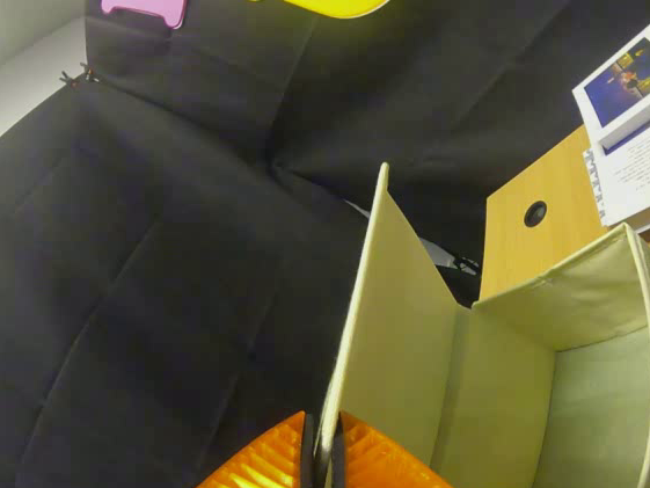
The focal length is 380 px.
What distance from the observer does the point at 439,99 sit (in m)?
0.698

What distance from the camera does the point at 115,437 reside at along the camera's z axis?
0.568 metres

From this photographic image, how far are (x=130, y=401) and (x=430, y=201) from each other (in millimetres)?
864

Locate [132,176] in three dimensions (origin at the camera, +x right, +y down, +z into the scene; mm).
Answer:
(-479, -199, 854)

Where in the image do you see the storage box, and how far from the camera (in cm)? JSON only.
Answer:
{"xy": [603, 390], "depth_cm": 27.8}

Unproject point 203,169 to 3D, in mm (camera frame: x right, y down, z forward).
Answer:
(-311, -221, 926)

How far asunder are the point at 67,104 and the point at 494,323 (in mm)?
1246

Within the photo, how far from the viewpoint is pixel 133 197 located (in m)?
0.832

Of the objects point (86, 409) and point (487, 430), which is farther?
point (86, 409)

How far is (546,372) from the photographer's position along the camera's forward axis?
1.141 ft

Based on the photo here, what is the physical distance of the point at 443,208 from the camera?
36.63 inches

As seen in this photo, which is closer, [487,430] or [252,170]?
[487,430]

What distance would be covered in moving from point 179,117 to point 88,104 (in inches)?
12.11

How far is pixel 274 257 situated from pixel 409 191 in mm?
385

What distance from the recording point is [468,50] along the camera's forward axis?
0.584 metres

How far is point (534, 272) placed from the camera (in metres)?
0.548

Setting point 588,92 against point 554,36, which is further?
point 554,36

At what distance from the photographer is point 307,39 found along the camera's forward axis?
0.687 m

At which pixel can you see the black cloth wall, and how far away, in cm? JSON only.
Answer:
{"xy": [92, 298], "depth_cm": 69.2}
